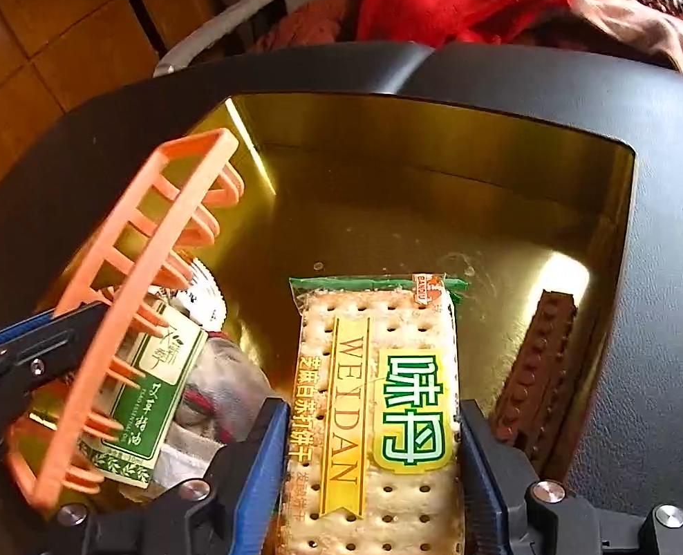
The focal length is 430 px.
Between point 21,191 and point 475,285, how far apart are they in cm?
71.8

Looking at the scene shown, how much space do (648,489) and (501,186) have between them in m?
0.176

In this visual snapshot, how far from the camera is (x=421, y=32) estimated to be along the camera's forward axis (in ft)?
1.705

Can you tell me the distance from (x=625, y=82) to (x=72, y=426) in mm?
431

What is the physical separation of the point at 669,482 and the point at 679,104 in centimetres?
29.9

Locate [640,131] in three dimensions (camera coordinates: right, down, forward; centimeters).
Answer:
(21.4, -11.0, 23.9)

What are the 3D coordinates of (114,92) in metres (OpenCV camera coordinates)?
(-0.439, -0.357, 0.679)

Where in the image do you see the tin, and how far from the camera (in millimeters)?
(439,144), 232 millimeters

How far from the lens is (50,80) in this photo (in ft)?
2.841

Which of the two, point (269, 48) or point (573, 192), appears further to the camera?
point (269, 48)

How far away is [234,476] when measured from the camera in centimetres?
8.1

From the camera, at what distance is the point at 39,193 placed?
50.7cm

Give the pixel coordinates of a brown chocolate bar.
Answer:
(543, 366)

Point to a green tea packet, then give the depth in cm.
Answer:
(155, 387), 14.6 cm

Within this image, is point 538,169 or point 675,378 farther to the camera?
point 538,169

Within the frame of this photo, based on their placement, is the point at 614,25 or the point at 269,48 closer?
the point at 614,25

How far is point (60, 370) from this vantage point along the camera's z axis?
11.2 cm

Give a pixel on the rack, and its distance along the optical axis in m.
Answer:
(148,255), 0.145 m

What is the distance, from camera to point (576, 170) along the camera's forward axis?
0.613 ft

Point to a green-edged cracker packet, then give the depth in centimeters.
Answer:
(377,421), 10.5 centimeters

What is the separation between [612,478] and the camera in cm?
13.0

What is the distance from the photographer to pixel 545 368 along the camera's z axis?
141 millimetres
